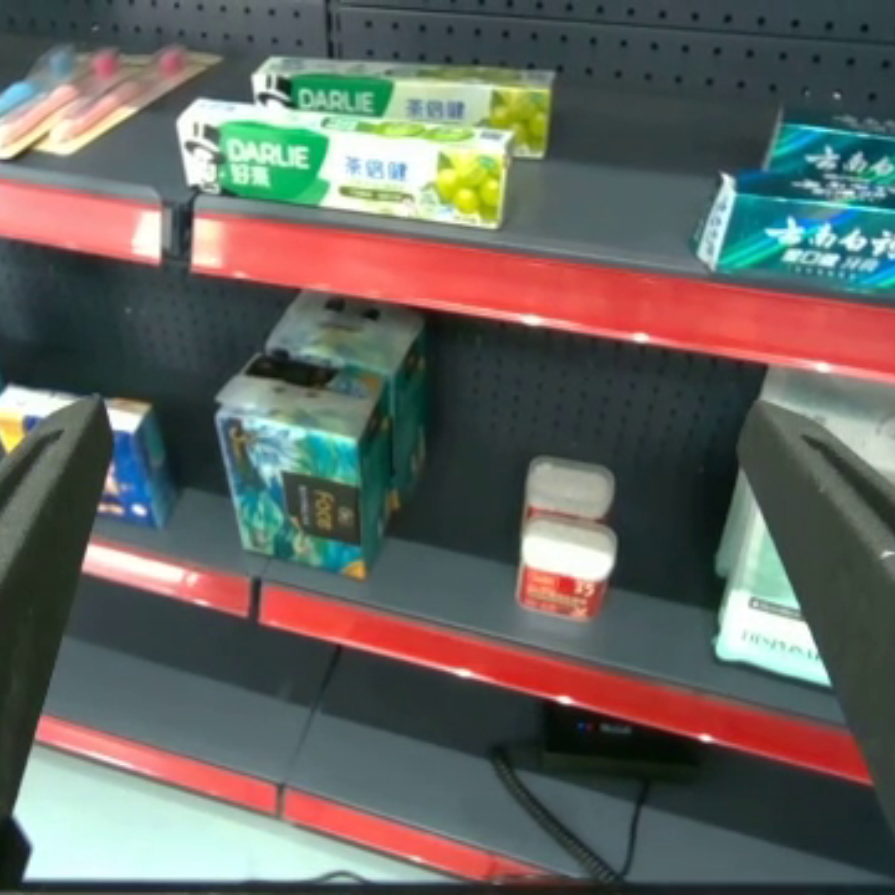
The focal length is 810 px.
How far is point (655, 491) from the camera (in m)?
0.85
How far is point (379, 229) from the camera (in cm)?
50.3
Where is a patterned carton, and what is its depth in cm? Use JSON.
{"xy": [319, 428], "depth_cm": 67.2}
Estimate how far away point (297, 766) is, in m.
0.99
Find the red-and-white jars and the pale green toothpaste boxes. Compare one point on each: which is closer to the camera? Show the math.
Red-and-white jars: pixel (563, 538), depth: about 73.0 cm
Pale green toothpaste boxes: pixel (349, 162), depth: about 50.2 cm
Comparison: 50.2 < 73.0
Closer to the camera: pale green toothpaste boxes
